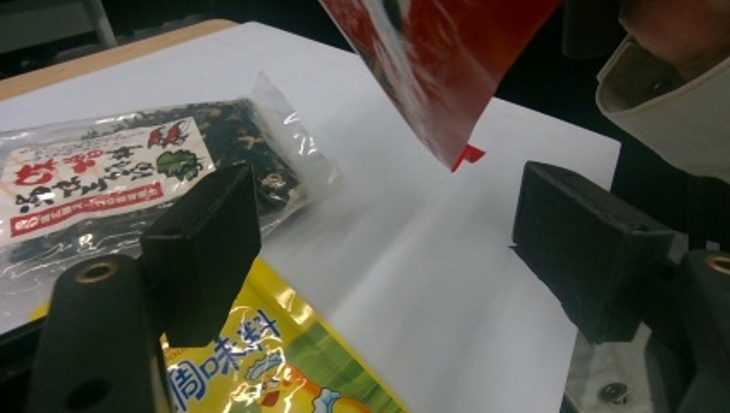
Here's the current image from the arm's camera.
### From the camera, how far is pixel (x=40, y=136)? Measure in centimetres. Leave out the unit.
27.7

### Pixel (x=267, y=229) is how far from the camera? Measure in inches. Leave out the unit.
9.5

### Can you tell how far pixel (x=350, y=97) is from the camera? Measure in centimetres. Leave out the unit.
40.4

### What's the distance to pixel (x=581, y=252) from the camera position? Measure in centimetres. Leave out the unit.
8.2

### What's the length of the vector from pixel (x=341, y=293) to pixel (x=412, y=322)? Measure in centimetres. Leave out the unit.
4.5

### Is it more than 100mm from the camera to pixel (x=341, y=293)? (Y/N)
Y

